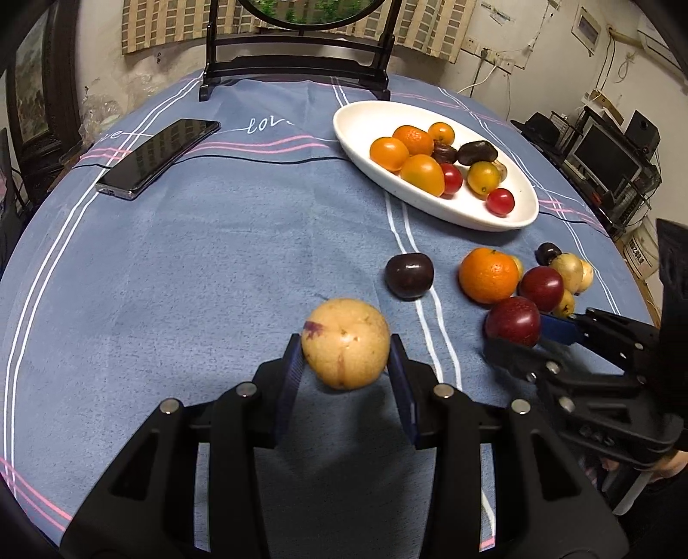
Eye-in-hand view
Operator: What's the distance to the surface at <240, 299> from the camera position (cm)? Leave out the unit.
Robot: 14.5
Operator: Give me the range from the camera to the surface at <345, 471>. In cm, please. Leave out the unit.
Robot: 10.0
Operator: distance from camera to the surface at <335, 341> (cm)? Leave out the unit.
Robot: 10.3
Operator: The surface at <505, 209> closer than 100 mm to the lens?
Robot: no
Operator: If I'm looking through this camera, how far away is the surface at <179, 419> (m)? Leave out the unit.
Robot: 0.058
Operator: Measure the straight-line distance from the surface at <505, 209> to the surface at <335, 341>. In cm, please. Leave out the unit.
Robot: 23.3
